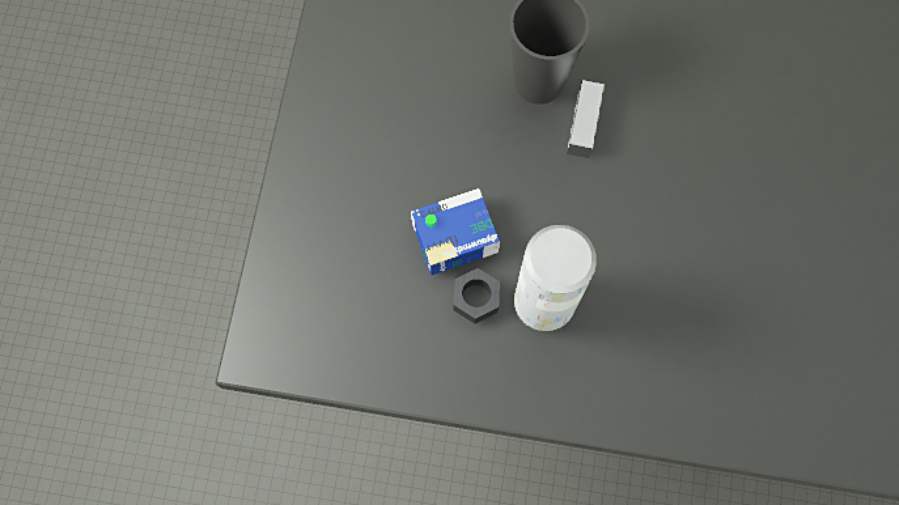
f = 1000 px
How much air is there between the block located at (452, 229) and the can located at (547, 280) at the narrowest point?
0.034m
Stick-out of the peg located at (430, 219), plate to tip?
0.007m
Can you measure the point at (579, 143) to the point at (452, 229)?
0.139m
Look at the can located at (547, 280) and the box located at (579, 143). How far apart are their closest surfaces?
0.113m
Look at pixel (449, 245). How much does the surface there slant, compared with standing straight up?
90°
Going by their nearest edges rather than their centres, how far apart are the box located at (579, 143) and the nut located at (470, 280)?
0.139m
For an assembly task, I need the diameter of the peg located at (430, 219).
0.009m
